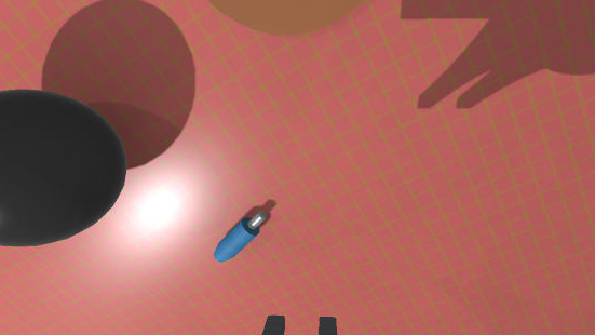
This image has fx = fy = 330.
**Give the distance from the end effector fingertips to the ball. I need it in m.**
0.108 metres

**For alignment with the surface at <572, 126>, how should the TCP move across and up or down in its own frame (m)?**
right 0.128 metres / up 0.045 metres

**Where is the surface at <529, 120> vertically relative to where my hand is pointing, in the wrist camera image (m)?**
up 0.048 metres

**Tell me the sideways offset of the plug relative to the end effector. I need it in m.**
left 0.041 metres

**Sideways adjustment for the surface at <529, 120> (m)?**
right 0.106 metres

